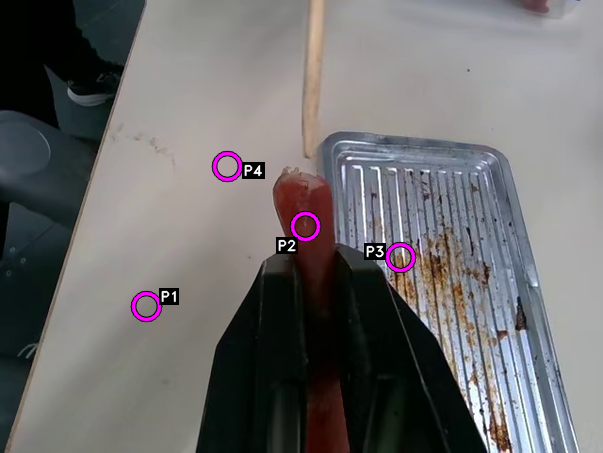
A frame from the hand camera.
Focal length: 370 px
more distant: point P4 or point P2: point P4
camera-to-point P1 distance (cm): 21.2
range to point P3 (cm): 24.2
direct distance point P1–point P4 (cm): 10.2
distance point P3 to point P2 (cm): 17.3
